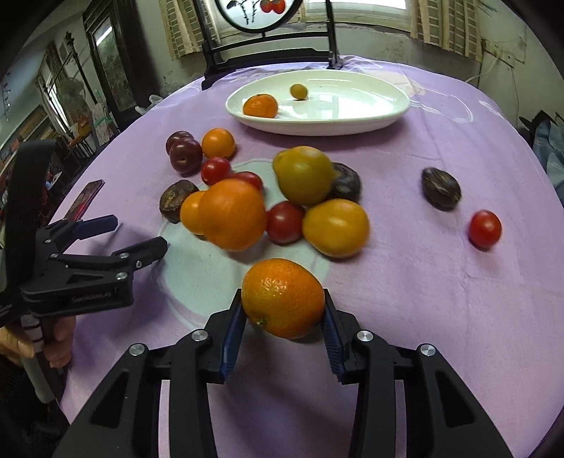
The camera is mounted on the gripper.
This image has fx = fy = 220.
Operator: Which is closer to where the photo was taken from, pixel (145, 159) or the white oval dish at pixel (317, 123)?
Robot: The white oval dish at pixel (317, 123) is nearer.
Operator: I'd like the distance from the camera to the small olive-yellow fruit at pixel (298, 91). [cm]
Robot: Around 27.8 centimeters.
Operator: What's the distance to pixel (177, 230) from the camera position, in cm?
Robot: Depth: 17.7 centimeters.
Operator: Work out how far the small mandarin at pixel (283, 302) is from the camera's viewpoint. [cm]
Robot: About 9.0 centimeters from the camera.
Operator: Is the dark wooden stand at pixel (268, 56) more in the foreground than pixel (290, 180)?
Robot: no
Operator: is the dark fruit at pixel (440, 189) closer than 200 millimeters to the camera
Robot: yes
